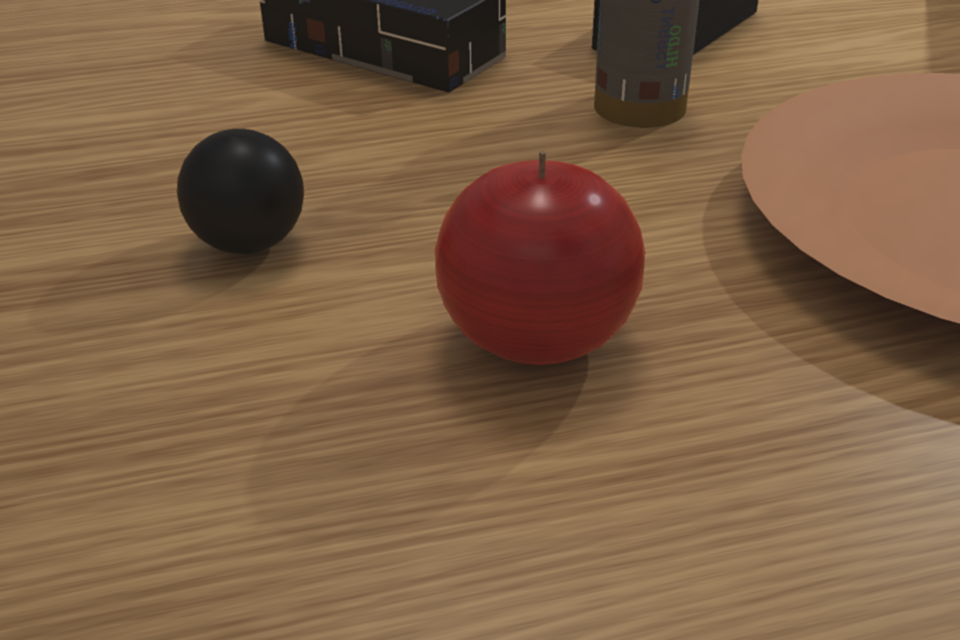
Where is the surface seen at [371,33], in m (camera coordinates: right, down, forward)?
(-0.066, -0.173, 0.645)

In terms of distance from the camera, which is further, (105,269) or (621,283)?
(105,269)

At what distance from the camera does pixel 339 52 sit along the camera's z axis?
0.668 meters

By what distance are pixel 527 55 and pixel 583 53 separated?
0.036 meters

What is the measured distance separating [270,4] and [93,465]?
388 mm

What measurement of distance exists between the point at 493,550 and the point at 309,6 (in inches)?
16.75

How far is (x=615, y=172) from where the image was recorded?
557 millimetres

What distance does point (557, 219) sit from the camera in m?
0.384

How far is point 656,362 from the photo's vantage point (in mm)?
431

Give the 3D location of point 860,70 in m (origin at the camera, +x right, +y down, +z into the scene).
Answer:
(0.234, -0.154, 0.657)

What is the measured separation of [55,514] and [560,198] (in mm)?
209

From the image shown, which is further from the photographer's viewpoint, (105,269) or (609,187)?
(105,269)

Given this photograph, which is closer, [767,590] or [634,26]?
[767,590]

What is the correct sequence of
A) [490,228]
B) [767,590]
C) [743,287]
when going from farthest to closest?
[743,287]
[490,228]
[767,590]

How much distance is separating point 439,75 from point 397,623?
385 millimetres

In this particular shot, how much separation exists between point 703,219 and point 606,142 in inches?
3.54

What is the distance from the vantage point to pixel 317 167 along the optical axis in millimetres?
564

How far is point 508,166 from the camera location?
1.347 feet

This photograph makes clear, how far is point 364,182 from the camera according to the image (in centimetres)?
55.1

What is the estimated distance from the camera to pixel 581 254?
0.383m

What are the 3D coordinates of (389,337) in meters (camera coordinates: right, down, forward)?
(-0.038, 0.007, 0.446)

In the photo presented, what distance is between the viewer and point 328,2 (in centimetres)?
65.2

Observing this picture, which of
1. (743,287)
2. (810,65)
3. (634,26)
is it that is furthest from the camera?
(810,65)
